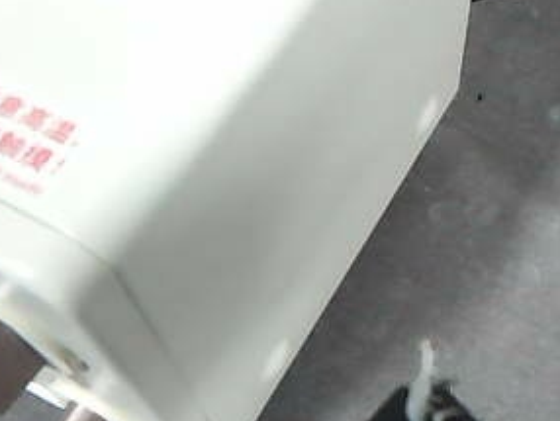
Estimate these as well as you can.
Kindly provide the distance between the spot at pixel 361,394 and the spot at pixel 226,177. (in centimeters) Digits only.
18.5
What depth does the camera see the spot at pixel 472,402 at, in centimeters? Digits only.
35.8
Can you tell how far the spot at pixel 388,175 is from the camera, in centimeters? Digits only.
34.9
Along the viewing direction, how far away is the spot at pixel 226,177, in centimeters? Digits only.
20.6
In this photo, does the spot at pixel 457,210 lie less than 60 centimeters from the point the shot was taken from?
Yes.
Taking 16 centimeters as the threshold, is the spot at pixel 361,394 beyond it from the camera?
Yes.
